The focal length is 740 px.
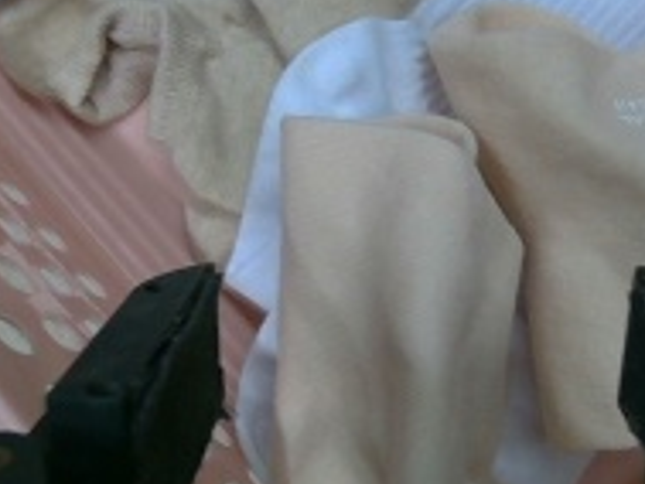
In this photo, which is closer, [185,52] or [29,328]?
[29,328]

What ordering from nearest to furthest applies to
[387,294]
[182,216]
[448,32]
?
[387,294] < [448,32] < [182,216]

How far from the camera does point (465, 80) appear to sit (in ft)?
0.471

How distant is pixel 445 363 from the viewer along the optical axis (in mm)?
122

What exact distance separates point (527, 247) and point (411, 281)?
31mm

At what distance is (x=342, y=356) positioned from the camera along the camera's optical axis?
0.134 meters

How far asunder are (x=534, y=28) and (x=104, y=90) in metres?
0.109

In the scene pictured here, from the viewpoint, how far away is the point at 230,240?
17.7 cm

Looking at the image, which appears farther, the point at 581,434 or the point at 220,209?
the point at 220,209

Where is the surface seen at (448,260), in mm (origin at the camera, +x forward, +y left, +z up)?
(126, -22, -3)

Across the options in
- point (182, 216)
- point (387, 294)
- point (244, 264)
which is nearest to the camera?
point (387, 294)

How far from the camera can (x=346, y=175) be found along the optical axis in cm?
13.6

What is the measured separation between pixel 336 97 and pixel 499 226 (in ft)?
0.173

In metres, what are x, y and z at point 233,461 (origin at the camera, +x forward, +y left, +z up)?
(0.159, 0.019, -0.048)

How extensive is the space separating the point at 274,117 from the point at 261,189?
0.016 metres

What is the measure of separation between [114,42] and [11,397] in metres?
0.108

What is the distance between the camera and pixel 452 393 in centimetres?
12.3

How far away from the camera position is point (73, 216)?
19.4cm

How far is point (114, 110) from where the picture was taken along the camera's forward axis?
0.640ft

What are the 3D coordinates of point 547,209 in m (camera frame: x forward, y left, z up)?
(0.139, -0.043, 0.006)

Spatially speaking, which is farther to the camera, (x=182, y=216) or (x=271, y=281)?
(x=182, y=216)

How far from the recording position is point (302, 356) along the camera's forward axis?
0.450ft

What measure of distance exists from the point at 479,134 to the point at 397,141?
0.065 feet
